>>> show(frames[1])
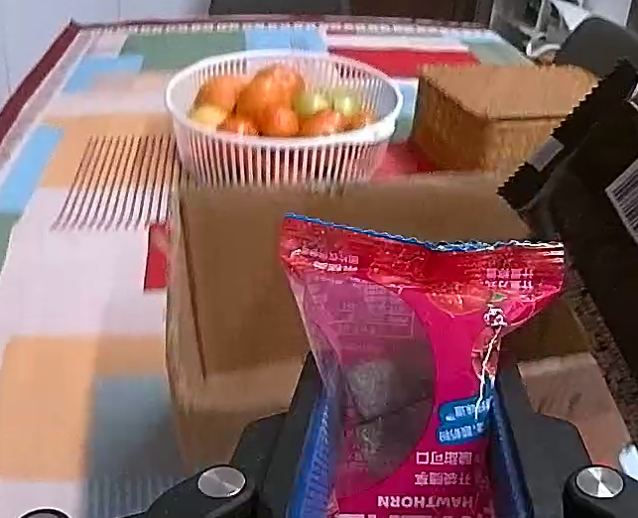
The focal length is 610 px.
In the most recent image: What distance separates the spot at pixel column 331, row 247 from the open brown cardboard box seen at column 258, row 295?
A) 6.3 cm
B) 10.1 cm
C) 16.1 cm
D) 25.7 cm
D
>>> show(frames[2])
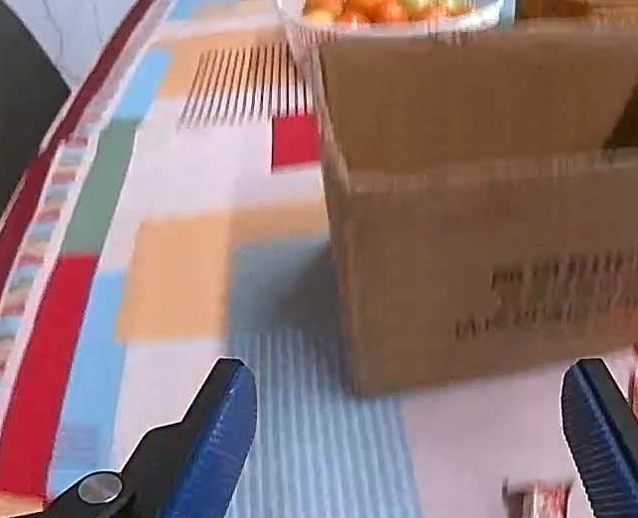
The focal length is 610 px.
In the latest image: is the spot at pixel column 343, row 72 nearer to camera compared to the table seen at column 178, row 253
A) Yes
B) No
A
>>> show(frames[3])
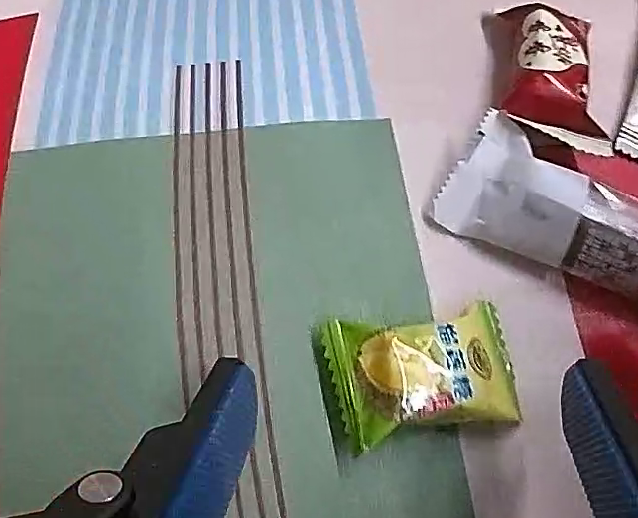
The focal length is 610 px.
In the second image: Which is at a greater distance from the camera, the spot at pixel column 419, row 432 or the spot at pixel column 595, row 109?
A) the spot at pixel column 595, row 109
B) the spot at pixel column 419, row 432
A
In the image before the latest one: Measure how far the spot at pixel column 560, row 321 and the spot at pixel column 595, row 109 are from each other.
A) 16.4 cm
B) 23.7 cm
A
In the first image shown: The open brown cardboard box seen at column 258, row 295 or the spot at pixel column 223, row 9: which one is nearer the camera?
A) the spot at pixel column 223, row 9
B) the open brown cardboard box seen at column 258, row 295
B
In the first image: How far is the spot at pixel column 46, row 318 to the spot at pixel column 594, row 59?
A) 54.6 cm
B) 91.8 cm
B
